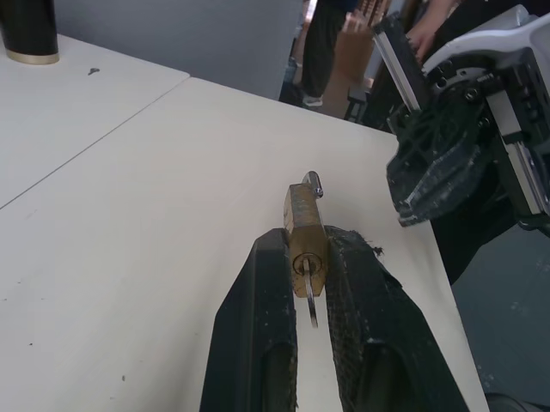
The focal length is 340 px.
Q: Compute the depth of point (84, 75) in camera coordinates. Use centimetres. Leave out the unit.
A: 52.4
Q: I need the actual distance from point (53, 39) to point (430, 131), not the on-screen one. Use centimetres. Leave out the unit.
A: 61.7
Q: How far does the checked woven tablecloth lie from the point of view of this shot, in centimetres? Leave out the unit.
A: not in view
Q: Find the small golden-brass padlock and give the pixel.
A: (304, 225)
